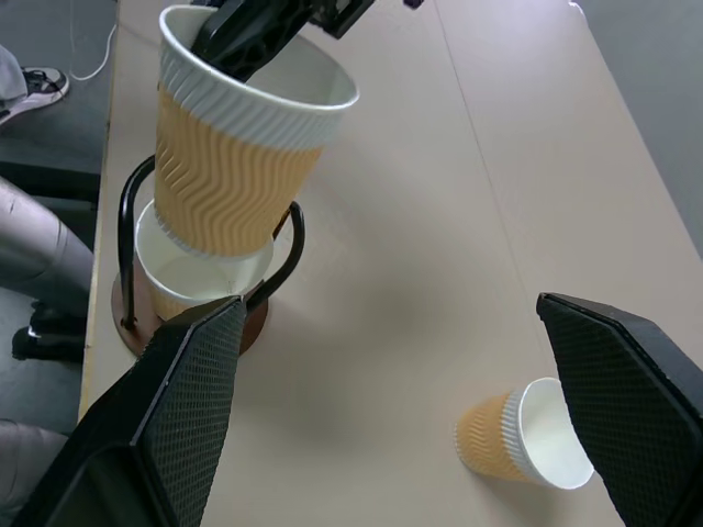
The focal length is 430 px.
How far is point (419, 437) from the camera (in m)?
0.346
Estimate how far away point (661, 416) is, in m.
0.064
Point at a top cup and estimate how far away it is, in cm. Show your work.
Location: (240, 145)
Opposite edges: (157, 129), (332, 134)
Apparent size = √((332 - 157)² + (134 - 129)²) = 175 px
Actual size ≈ 6.6 cm
Distance = focal length · actual size / apparent size = 430 · 6.6 / 175 = 16.2 cm
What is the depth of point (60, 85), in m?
1.204
